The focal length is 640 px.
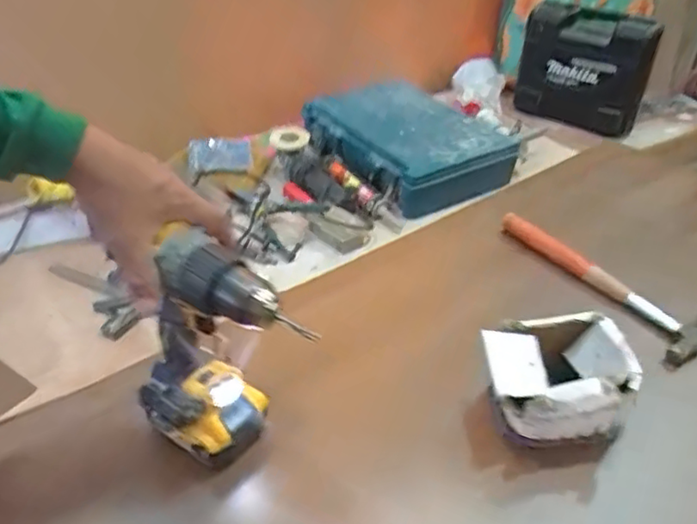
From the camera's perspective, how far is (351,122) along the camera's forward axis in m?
1.537

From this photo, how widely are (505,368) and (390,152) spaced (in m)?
0.883

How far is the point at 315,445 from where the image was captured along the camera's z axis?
672mm

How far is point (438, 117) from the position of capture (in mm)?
1594

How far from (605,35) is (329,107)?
0.693m

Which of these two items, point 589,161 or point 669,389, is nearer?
point 669,389

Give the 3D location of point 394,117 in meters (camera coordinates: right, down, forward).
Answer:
(0.114, -0.357, 1.579)

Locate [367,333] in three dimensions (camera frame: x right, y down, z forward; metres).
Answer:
(0.022, 0.083, 0.745)

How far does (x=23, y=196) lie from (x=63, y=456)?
2.697 ft

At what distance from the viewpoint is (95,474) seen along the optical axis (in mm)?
629

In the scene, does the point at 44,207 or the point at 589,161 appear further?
the point at 44,207

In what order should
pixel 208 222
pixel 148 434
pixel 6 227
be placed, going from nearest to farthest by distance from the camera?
pixel 208 222 < pixel 148 434 < pixel 6 227

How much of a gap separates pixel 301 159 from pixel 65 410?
37.98 inches

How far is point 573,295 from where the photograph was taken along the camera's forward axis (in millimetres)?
854

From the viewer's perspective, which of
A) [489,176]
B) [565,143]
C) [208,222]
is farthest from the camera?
[565,143]

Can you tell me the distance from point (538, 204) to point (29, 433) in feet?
2.902

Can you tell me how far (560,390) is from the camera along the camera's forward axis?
615mm

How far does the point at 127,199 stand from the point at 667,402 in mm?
610

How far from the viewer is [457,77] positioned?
1.963 meters

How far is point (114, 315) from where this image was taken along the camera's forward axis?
3.672 feet

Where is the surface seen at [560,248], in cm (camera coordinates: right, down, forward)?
(30.6, -1.9, 92.1)

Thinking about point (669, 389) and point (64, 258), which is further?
point (64, 258)

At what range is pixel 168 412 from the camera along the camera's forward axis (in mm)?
618
